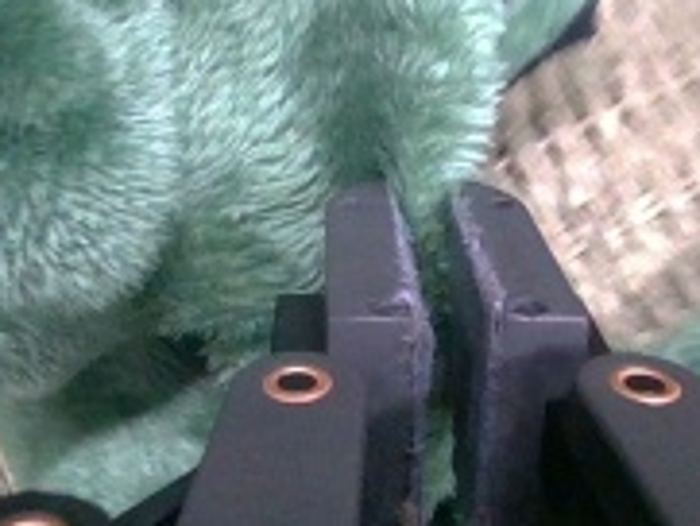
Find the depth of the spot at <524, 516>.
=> around 8.5 cm
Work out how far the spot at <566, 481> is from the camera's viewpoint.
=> around 7.8 cm
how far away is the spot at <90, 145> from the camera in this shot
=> around 10.6 cm
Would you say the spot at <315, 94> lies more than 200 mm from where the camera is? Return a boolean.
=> false
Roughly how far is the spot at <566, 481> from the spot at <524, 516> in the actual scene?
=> around 0.8 cm
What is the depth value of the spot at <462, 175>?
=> around 11.4 cm
